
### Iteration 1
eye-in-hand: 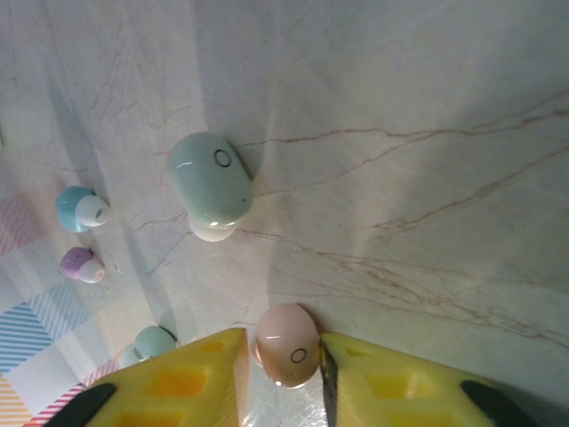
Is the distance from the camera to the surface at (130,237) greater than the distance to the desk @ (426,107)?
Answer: yes
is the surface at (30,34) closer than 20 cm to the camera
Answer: yes

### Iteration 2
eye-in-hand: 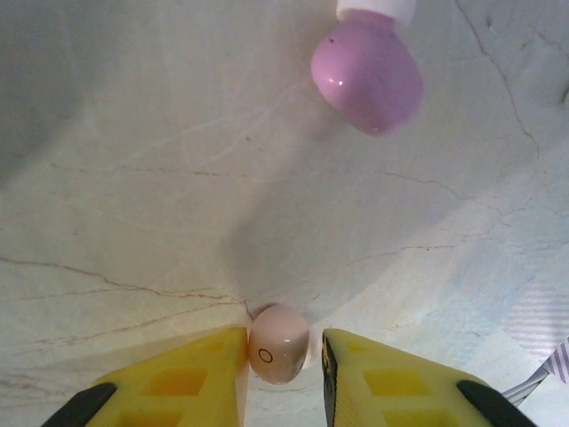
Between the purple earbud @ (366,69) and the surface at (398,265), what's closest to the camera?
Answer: the purple earbud @ (366,69)
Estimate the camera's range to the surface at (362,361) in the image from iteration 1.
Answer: 7.1 cm
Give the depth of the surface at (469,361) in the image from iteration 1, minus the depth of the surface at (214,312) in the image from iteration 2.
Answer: -2.0 cm

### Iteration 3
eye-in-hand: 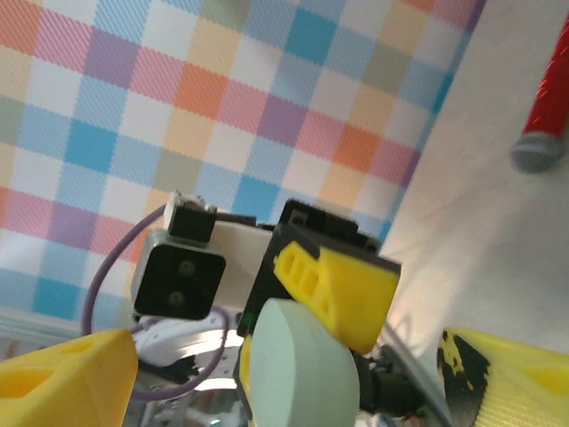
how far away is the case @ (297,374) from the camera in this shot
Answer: 10.1 cm

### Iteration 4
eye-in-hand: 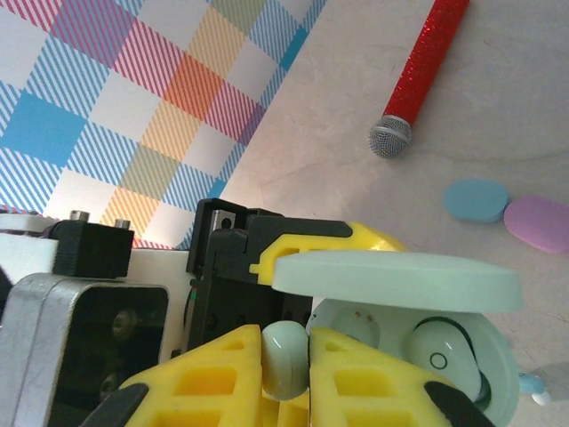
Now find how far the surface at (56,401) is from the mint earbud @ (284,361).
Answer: 5.5 cm
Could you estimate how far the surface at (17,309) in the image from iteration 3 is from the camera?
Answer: 76.2 cm
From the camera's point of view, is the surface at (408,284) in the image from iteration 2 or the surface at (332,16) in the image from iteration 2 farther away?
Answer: the surface at (408,284) in the image from iteration 2
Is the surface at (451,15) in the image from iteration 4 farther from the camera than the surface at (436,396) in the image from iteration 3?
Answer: no
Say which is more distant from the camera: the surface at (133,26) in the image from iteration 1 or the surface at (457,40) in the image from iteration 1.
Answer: the surface at (133,26) in the image from iteration 1
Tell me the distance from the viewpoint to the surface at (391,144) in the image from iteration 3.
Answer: 77.4 cm
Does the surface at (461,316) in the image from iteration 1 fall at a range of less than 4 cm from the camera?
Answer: no
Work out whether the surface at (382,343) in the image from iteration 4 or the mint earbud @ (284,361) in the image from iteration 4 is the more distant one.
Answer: the surface at (382,343) in the image from iteration 4
